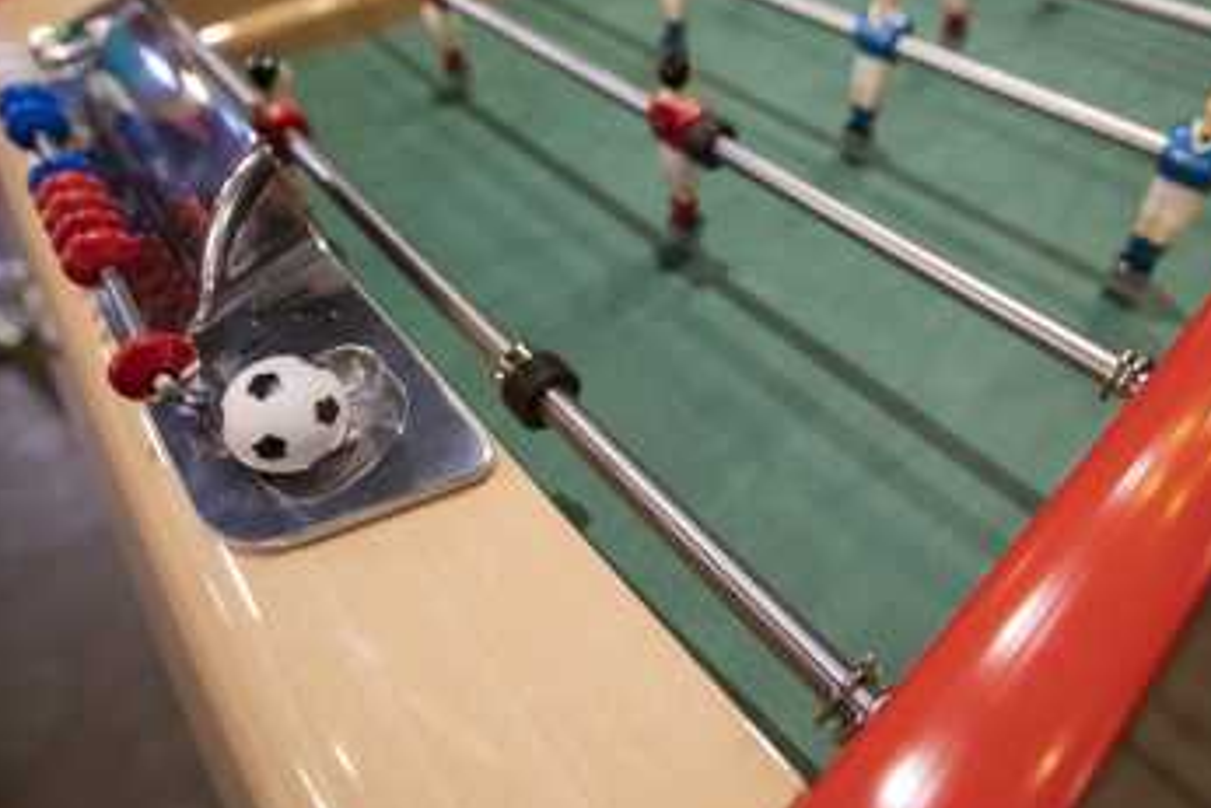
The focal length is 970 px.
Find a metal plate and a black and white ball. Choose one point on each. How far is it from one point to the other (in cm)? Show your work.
Metal plate: at (351, 484), depth ≈ 26.9 cm
Black and white ball: at (285, 414), depth ≈ 26.4 cm
Difference across the image ≈ 2.6 cm
Depth difference = 26.9 − 26.4 = 0.5 cm
Straight-line distance = √(difference across the image² + depth difference²) = √(2.6² + 0.5²) = 2.6 cm
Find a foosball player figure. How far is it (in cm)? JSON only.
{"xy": [1181, 183], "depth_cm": 41.0}
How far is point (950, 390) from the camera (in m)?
0.417
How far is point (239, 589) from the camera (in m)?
0.252
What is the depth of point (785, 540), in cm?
36.8
